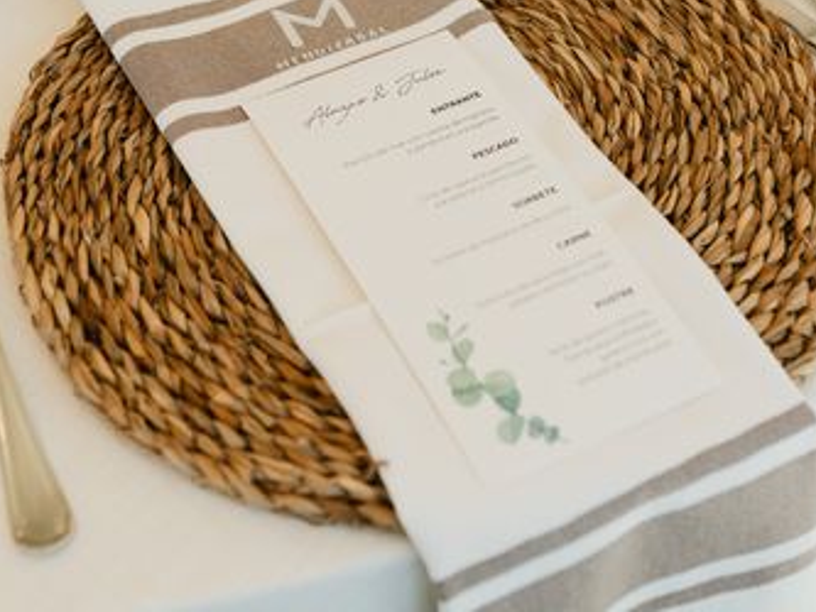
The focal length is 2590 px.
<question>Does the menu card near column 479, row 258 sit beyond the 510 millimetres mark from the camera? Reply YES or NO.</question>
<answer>YES</answer>
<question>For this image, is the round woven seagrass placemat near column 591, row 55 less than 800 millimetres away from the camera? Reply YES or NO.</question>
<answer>NO</answer>
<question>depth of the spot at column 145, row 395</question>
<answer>981 millimetres</answer>
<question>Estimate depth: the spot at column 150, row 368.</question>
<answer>989 millimetres</answer>
